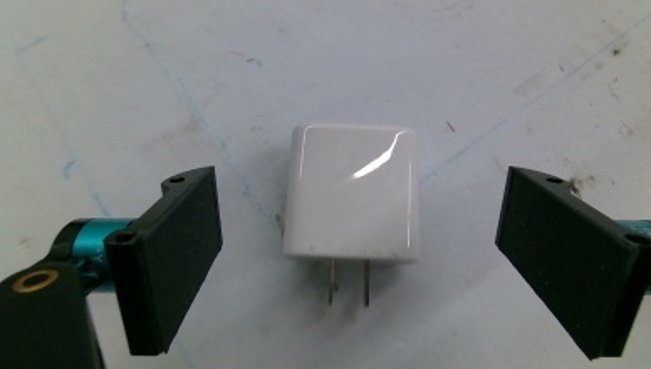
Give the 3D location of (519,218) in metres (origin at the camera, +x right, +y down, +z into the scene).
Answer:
(0.052, 0.009, 0.097)

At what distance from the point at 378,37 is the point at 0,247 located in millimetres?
189

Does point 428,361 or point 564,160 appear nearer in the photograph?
point 428,361

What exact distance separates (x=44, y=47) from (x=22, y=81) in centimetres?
1.9

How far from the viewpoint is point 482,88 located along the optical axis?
0.170 meters

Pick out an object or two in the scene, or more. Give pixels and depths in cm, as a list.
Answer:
- glossy white adapter [353,190]: 12.8 cm

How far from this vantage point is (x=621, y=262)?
65mm

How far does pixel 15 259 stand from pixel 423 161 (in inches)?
6.83

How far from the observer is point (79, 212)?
15.2cm

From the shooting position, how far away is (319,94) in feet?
0.553

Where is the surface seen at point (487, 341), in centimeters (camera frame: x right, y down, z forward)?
(6.2, 6.0, 13.9)

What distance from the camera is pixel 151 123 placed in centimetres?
16.4

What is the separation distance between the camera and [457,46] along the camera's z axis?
0.177 m

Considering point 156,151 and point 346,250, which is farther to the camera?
point 156,151

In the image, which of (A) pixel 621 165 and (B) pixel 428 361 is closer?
(B) pixel 428 361

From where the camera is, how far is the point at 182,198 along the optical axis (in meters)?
0.085

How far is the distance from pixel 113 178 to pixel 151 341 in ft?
0.355

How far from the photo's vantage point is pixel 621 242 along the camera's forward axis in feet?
0.216
